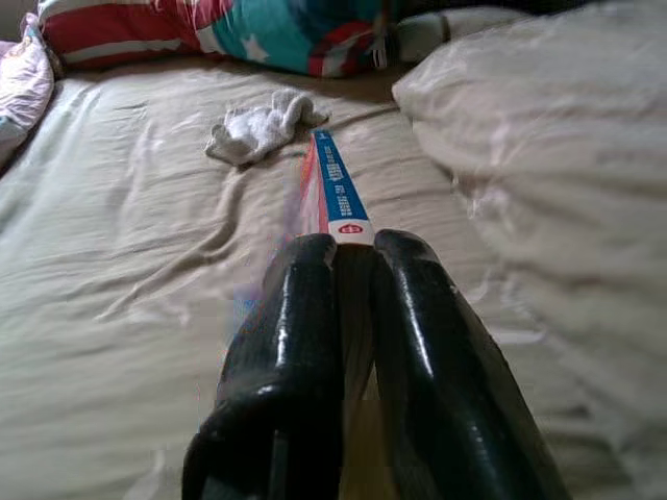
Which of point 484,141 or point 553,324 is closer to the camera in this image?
point 553,324

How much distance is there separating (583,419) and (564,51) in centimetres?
38.6

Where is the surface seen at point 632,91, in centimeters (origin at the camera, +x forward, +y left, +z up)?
(35.4, -25.8, 13.3)

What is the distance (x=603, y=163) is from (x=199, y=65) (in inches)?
31.91

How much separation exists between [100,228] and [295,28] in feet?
1.430

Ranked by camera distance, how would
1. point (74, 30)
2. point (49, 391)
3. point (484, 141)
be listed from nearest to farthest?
point (49, 391) → point (484, 141) → point (74, 30)

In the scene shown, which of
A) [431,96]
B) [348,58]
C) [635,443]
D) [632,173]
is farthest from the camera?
[348,58]

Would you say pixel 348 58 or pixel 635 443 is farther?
pixel 348 58

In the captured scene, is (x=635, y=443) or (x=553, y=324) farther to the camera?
(x=553, y=324)

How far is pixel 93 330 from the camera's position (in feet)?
1.284

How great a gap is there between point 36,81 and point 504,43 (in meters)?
0.868

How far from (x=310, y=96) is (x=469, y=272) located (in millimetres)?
463

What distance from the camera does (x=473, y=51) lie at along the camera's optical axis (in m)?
0.510

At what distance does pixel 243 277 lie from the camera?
16.58 inches

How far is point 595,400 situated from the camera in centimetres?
25.5

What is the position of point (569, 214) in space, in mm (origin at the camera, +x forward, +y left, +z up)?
(299, -172, 23)

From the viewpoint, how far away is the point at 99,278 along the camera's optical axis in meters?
0.447

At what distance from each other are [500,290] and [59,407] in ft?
1.222

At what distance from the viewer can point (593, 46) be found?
0.445m

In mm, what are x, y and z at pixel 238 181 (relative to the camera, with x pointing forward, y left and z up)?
(560, 127, 86)

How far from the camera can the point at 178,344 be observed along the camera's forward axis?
0.366m

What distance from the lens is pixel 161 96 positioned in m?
0.793

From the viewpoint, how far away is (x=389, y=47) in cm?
71.8
